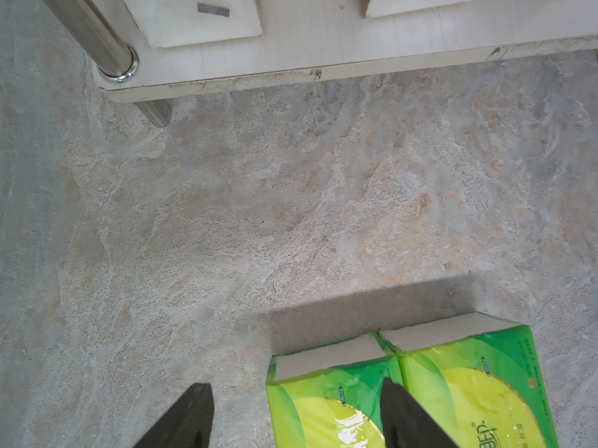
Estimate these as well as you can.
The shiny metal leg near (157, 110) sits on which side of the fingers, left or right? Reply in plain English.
Compared with the jaws, the shiny metal leg near (157, 110) is off to the left.
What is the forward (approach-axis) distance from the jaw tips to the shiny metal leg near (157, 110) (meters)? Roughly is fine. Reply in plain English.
In the gripper's forward direction, the gap from the tips to the shiny metal leg near (157, 110) measures 0.20 meters.
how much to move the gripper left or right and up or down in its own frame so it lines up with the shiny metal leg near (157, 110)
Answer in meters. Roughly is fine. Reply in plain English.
To center the shiny metal leg near (157, 110) on the tool axis, the gripper moves 0.13 meters left and 0.07 meters up.
